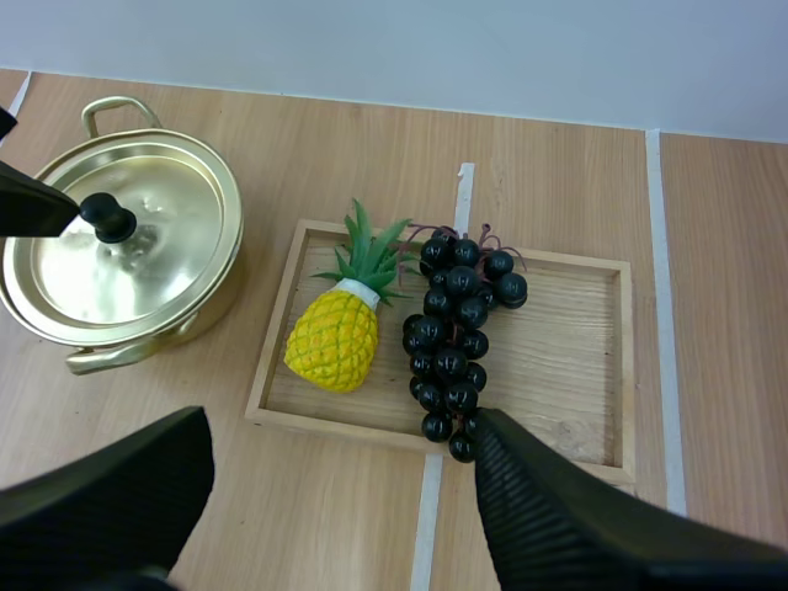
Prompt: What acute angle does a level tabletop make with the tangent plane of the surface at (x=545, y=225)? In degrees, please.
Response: 0°

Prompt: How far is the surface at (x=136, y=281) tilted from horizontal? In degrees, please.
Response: 6°

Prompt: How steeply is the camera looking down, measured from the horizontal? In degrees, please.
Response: 68°

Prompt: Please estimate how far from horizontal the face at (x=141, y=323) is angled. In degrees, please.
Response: 18°

